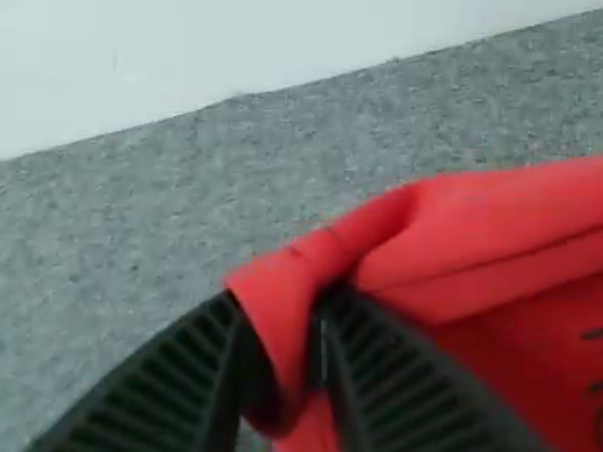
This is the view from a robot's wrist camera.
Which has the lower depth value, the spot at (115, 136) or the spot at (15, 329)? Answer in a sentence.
Of the spot at (115, 136) and the spot at (15, 329), the shallower in depth is the spot at (15, 329).
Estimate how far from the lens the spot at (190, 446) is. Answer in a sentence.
Looking through the camera, the spot at (190, 446) is about 94 mm away.
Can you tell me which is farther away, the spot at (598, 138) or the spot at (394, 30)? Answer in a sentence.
Measured from the camera, the farther of the spot at (598, 138) and the spot at (394, 30) is the spot at (394, 30).
